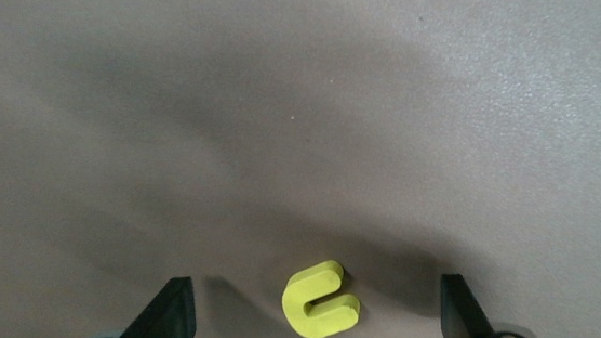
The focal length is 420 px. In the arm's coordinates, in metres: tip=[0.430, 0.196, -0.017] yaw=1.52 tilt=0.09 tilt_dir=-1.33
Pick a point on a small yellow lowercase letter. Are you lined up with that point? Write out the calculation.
Small yellow lowercase letter: at (296, 302)
Where the gripper would land: (318, 282)
Error right in the picture ~ -0.005 m
Error up in the picture ~ 0.003 m
Picture right, in the arm's axes = (cos(yaw), sin(yaw)) = (cos(1.52), sin(1.52)) = (0.051, 0.999)
Picture up, in the arm's axes = (-sin(yaw), cos(yaw)) = (-0.999, 0.051)
Move = error right * picture right + error up * picture up = -0.005 * (0.051, 0.999) + 0.003 * (-0.999, 0.051) = (-0.003, -0.005) m
New position = tip + move = (0.430, 0.196) + (-0.003, -0.005) = (0.427, 0.191) m
Distance to move = sqrt((-0.003)**2 + (-0.005)**2) = 0.006 m
Lined up (within 0.02 m)? 0.006 < 0.02, so yes
